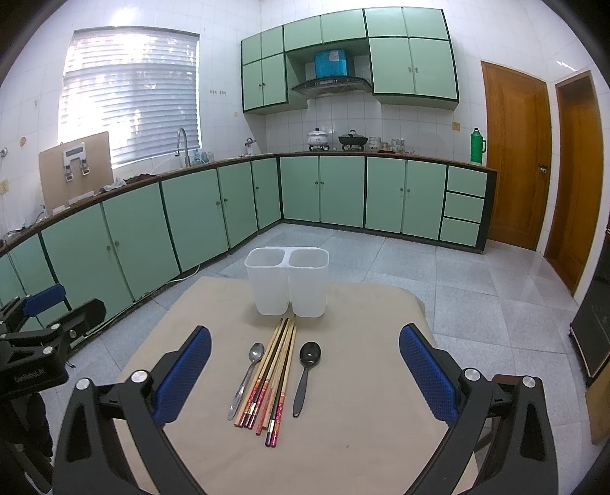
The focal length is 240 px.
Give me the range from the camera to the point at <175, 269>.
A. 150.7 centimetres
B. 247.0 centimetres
A.

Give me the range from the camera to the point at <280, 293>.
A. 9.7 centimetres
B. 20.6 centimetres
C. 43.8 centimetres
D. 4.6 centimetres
C.

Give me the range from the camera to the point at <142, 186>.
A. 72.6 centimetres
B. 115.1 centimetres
B.

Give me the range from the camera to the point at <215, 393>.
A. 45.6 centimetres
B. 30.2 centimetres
B.

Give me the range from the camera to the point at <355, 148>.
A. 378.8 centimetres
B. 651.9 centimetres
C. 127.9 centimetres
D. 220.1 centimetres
D.

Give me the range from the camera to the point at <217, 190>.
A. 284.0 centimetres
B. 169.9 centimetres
B.

